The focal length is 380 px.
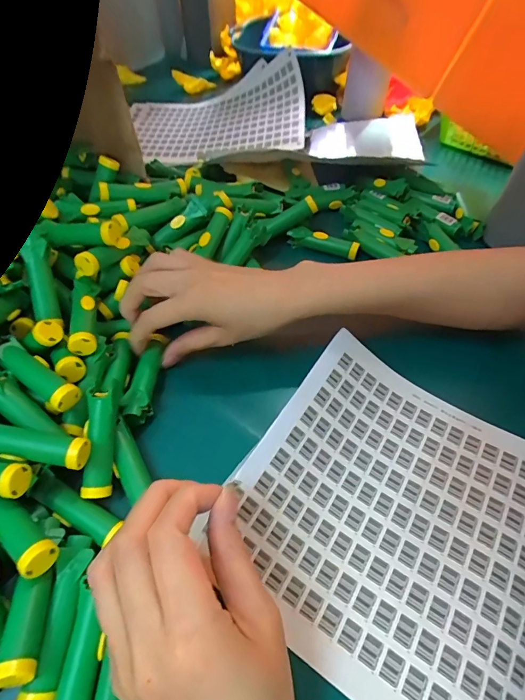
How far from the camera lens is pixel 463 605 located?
22.7cm

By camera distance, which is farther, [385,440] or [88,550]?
[385,440]

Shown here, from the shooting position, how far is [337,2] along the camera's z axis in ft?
1.52

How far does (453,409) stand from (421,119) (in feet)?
1.55

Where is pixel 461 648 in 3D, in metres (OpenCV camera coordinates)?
(0.114, 0.170, 0.215)

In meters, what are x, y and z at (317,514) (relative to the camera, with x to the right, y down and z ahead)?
(0.037, 0.111, 0.255)

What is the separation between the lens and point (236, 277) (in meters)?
0.29

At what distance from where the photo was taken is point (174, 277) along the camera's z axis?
0.947ft

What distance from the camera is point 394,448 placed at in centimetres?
28.5

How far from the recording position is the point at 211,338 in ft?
1.01

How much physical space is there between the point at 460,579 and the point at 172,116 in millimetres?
726

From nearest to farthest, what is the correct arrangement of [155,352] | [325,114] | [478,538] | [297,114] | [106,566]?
1. [106,566]
2. [478,538]
3. [155,352]
4. [297,114]
5. [325,114]

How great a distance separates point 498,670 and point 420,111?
0.63 m

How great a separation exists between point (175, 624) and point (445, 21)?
1.475ft

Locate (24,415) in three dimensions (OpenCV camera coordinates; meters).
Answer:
(-0.160, 0.044, 0.253)

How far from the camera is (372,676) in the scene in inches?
8.19

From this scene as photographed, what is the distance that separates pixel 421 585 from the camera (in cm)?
23.4

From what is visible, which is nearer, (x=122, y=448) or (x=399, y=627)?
(x=399, y=627)

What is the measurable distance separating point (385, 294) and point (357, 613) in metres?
0.21

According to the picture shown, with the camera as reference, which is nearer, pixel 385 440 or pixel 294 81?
pixel 385 440

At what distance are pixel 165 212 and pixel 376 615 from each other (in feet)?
1.25

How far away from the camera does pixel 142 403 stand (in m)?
0.29

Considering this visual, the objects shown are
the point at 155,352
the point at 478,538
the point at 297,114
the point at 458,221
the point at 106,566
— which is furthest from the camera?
the point at 297,114
